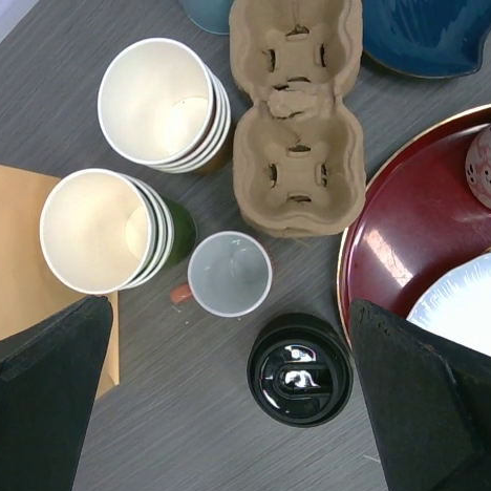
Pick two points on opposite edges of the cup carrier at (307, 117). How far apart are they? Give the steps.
Real size ≈ 8.9 cm
Opposite edges: (239, 119), (355, 117)
Size in pixels = sqrt((355 - 239)^2 + (119 - 117)^2) = 116 px
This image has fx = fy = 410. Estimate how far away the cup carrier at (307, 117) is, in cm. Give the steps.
Depth = focal length * real size / size in pixels = 410 * 8.9 / 116 = 31.5 cm
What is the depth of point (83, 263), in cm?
30.6
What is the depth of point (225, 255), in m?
0.364
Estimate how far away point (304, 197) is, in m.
0.362
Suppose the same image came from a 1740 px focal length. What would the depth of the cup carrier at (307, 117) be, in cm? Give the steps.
Depth = focal length * real size / size in pixels = 1740 * 8.9 / 116 = 133.5 cm
